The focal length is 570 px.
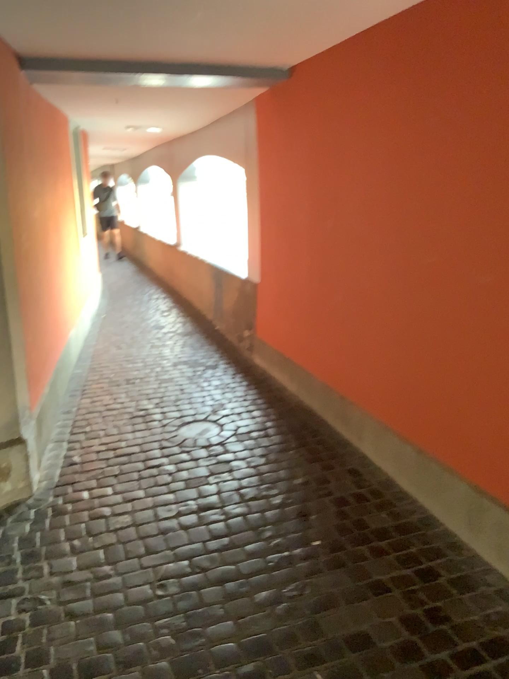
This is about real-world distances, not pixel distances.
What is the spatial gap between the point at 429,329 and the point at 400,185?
25.6 inches

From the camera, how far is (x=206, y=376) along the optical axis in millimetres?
4184

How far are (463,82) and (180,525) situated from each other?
2.08 metres

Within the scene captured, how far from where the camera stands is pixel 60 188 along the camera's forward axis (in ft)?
14.2

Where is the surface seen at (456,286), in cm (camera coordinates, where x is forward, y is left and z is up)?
(224, -79, 20)

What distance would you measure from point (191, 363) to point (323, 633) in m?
2.84

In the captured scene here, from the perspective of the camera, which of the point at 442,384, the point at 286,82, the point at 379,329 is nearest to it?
the point at 442,384

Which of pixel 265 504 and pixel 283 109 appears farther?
pixel 283 109

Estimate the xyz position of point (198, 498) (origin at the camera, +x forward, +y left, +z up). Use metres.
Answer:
(2.62, 0.26, -0.74)

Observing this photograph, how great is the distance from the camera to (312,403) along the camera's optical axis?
3576 mm

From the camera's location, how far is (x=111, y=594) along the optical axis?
6.68 feet

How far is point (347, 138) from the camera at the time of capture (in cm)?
290

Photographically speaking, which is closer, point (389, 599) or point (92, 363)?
point (389, 599)

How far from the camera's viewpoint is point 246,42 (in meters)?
2.81

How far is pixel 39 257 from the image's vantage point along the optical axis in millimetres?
3121

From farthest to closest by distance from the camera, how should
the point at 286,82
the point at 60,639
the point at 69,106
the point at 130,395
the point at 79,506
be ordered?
the point at 69,106, the point at 130,395, the point at 286,82, the point at 79,506, the point at 60,639

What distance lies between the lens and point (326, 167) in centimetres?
315

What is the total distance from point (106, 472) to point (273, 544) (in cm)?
100

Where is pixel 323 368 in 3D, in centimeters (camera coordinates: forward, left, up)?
(349, -42, -19)

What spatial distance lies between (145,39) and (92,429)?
6.86 ft

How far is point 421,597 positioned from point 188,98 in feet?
11.7

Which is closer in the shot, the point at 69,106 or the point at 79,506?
the point at 79,506

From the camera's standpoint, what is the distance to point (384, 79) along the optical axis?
2.55 meters
